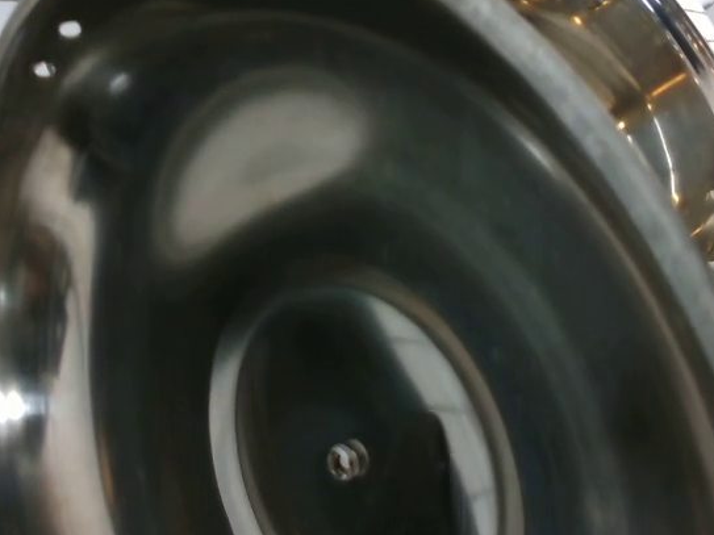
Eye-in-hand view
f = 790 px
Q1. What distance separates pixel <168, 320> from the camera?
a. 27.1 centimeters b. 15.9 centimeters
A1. b

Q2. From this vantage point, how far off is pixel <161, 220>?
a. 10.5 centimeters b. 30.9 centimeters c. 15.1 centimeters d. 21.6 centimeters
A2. c

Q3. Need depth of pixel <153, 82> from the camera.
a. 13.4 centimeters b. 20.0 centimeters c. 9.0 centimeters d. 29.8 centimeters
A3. a

